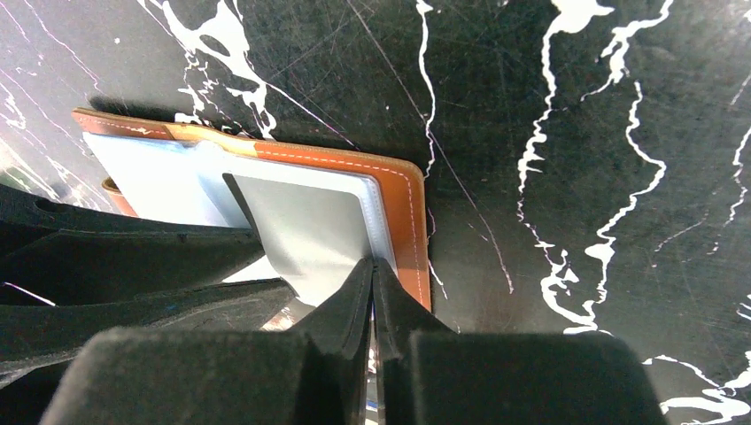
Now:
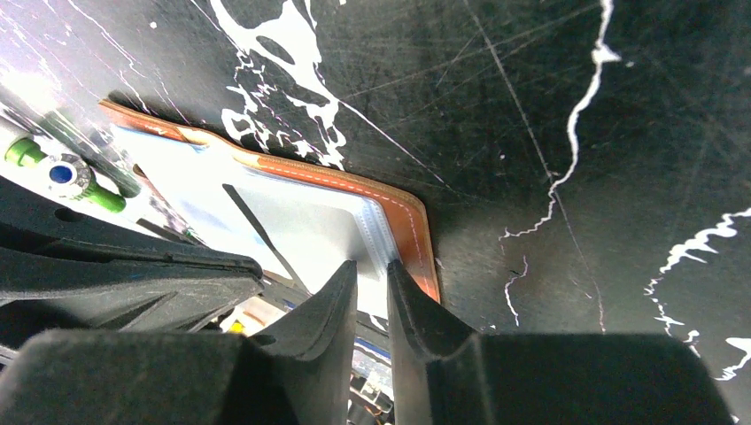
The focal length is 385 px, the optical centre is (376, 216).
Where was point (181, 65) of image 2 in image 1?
[139, 75]
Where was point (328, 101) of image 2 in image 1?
[258, 85]
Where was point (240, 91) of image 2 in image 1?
[189, 91]
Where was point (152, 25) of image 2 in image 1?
[116, 40]
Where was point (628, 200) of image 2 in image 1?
[476, 126]
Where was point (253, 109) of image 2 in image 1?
[201, 107]
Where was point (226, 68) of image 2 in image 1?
[177, 71]
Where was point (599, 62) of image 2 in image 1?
[422, 13]
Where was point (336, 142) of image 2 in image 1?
[268, 125]
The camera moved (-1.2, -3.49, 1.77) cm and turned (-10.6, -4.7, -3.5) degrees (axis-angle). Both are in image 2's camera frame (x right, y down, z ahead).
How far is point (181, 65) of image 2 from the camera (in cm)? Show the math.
Match in image 1: (139, 75)
Lens distortion: small
With the camera's turn undone = (139, 75) rotated by (10.6, 4.7, 3.5) degrees = (173, -18)
Parallax in y = -18 - 65 = -83 px
Pixels from centre = -18 - 216 = -234 px
Depth = (focal length × move down - pixels from centre × move ahead) / parallax = (385 × (-3.49) - (-234) × 1.77) / (-83) = (-1343.65 - (-414.18)) / (-83) = -929.47 / (-83) = 11.2 cm
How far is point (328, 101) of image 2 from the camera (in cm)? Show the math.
Match in image 1: (258, 85)
Lens distortion: small
With the camera's turn undone = (258, 85) rotated by (10.6, 4.7, 3.5) degrees = (294, -4)
Parallax in y = -4 - 101 = -105 px
Pixels from centre = -4 - 216 = -220 px
Depth = (focal length × move down - pixels from centre × move ahead) / parallax = (385 × (-3.49) - (-220) × 1.77) / (-105) = (-1343.65 - (-389.4)) / (-105) = -954.25 / (-105) = 9.1 cm
